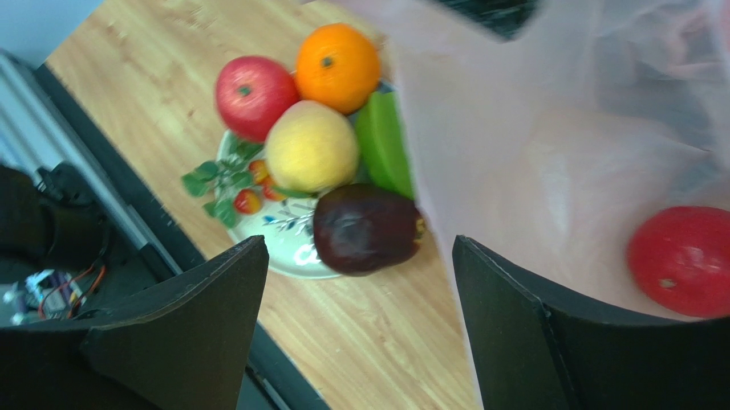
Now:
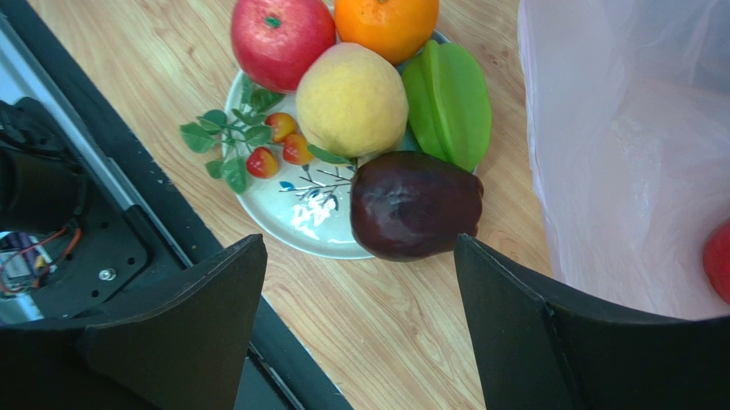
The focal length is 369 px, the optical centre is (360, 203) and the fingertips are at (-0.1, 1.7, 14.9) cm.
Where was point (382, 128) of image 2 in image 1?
[331, 167]
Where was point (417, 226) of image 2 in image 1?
[362, 245]
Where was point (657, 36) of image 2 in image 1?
[554, 74]
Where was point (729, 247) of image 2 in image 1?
[650, 248]
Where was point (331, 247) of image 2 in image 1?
[308, 269]
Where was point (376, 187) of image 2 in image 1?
[328, 215]
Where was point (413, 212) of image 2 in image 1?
[358, 233]
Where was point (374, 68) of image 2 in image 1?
[322, 120]
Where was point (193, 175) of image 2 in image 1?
[194, 216]
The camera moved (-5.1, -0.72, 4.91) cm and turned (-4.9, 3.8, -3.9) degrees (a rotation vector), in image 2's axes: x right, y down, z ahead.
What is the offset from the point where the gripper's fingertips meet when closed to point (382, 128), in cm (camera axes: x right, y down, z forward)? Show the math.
Match in image 1: (331, 167)
Lens distortion: small
With the camera's turn undone = (331, 167) rotated by (4.9, -3.8, 3.9) degrees = (309, 132)
Disparity in x = 309 - 382 = -73 px
Pixels from centre = 309 - 360 = -51 px
Depth = (focal length * move right - pixels from centre * move ahead) / disparity = (369 * (-5.1) - (-51) * 4.91) / (-73) = (-1881.9 - (-250.41)) / (-73) = -1631.49 / (-73) = 22.3 cm
Right of the camera = (x - centre x) * depth / focal length = (382 - 360) * 22.3 / 369 = 1.3 cm
Down from the camera = (y - centre y) * depth / focal length = (128 - 203) * 22.3 / 369 = -4.5 cm
Offset = (right, down, depth) - fingertips = (1.3, -4.5, 22.3) - (-0.1, 1.7, 14.9) = (1.4, -6.2, 7.4) cm
If I closed now, would that point be between the fingertips? no
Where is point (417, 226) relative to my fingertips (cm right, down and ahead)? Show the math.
Match in image 1: (362, 245)
Lens distortion: small
With the camera's turn undone = (362, 245) rotated by (4.9, -3.8, 3.9) degrees = (336, 213)
Disparity in x = 336 - 417 = -81 px
Pixels from centre = 336 - 360 = -24 px
Depth = (focal length * move right - pixels from centre * move ahead) / disparity = (369 * (-5.1) - (-24) * 4.91) / (-81) = (-1881.9 - (-117.84)) / (-81) = -1764.06 / (-81) = 21.8 cm
Right of the camera = (x - centre x) * depth / focal length = (417 - 360) * 21.8 / 369 = 3.4 cm
Down from the camera = (y - centre y) * depth / focal length = (226 - 203) * 21.8 / 369 = 1.4 cm
Offset = (right, down, depth) - fingertips = (3.4, 1.4, 21.8) - (-0.1, 1.7, 14.9) = (3.5, -0.3, 6.9) cm
If I closed now, would that point be between the fingertips? no
